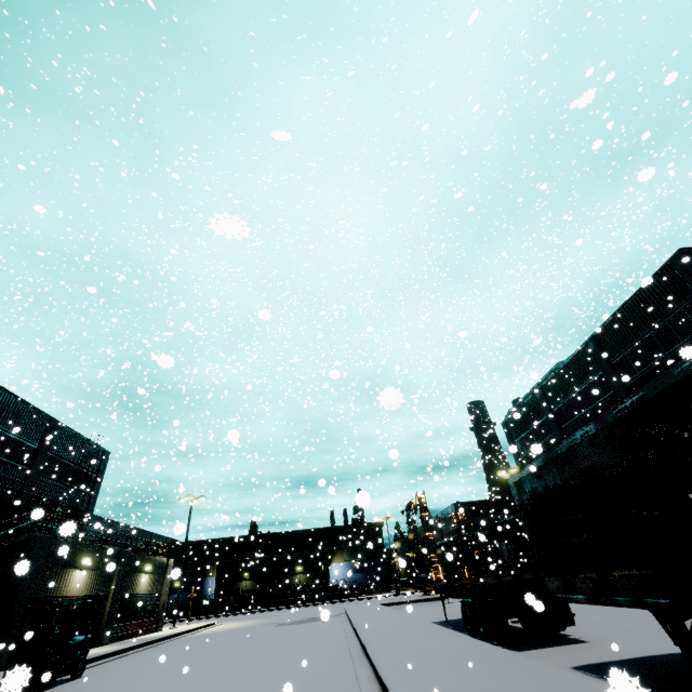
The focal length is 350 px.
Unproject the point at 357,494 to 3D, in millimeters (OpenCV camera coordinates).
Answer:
(121, 1582, 3682)

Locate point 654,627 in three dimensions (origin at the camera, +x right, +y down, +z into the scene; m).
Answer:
(8.89, 8.11, 9.96)

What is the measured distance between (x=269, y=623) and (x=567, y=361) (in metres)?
31.2

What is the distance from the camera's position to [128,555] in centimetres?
2352

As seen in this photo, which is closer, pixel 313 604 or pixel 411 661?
pixel 411 661

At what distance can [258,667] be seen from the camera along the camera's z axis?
10.3 metres

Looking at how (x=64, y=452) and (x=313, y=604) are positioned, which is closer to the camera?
(x=64, y=452)

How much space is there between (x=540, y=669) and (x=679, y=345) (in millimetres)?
21624

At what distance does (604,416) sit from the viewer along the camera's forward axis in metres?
6.07

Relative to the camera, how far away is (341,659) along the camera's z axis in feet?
33.4

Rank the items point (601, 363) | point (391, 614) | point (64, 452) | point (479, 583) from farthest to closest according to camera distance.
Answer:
point (64, 452), point (601, 363), point (391, 614), point (479, 583)

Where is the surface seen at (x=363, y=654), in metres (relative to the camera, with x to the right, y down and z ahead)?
(0.51, 8.90, 9.98)

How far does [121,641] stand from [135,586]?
3.54 metres

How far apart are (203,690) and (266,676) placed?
157 cm

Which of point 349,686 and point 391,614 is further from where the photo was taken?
point 391,614

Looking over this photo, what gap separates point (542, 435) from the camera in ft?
107

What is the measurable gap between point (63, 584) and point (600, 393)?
117ft

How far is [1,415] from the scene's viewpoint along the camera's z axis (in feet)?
78.0

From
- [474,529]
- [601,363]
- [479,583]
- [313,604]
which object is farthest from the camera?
[474,529]

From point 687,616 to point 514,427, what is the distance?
3509 cm

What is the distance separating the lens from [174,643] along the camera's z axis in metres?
19.6

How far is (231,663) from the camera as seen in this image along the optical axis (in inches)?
453

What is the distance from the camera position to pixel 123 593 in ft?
75.8
